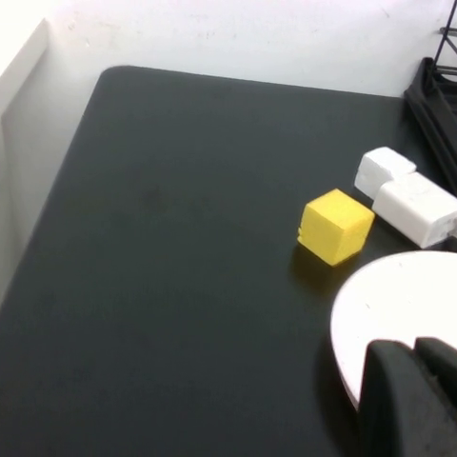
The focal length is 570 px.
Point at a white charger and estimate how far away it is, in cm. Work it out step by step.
Location: (410, 202)
Edge pixels: (407, 237), (441, 189)
Apparent span = √((441 − 407)² + (237 − 189)²) = 59 px
Real span ≈ 5.0 cm
Distance = focal length × real span ÷ apparent span = 570 × 5.0 ÷ 59 = 48.3 cm
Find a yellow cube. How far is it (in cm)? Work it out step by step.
Location: (336, 223)
Edge pixels: (316, 254), (352, 198)
Apparent span = √((352 − 316)² + (254 − 198)²) = 67 px
Real span ≈ 5.1 cm
Distance = focal length × real span ÷ apparent span = 570 × 5.1 ÷ 67 = 43.4 cm
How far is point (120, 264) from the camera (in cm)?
41.6
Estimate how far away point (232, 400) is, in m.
0.335
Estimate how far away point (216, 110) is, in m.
0.612
